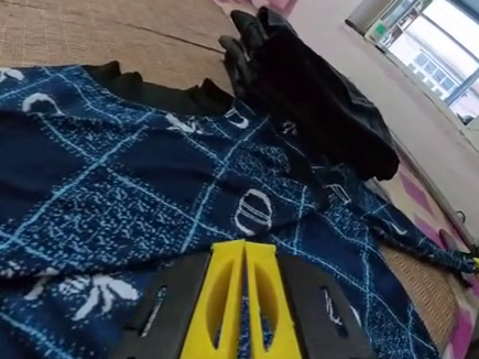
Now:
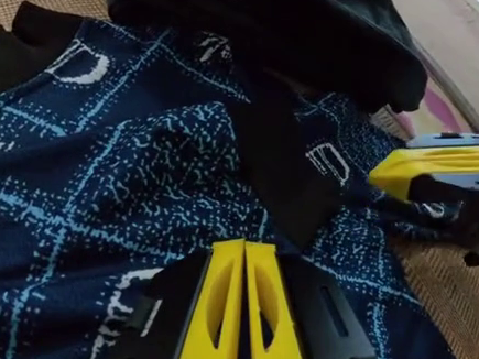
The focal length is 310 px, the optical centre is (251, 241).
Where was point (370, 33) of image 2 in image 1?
[367, 133]
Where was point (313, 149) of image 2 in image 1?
[329, 185]
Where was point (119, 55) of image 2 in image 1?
[250, 120]
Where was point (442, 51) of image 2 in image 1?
[424, 154]
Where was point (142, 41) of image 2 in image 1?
[258, 116]
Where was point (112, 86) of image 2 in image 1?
[250, 132]
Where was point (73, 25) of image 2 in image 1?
[228, 98]
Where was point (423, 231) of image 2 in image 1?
[389, 240]
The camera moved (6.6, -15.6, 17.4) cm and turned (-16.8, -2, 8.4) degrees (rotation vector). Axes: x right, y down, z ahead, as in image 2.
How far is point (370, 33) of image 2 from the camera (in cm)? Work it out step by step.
Same point in image 1: (367, 133)
Lens distortion: too large to triangulate
Estimated depth: about 22.6 cm
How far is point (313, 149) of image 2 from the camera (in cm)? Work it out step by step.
Same point in image 1: (329, 185)
Lens distortion: small
With the camera's turn undone = (329, 185) rotated by (16.8, 2, -8.4) degrees = (333, 68)
Disparity in y = 68 - 149 = -81 px
Pixels from centre = 68 - 241 = -173 px
Depth = (focal length * move down - pixels from centre * move ahead) / disparity = (310 * (-15.6) - (-173) * 17.4) / (-81) = (-4836 - (-3010.2)) / (-81) = -1825.8 / (-81) = 22.5 cm
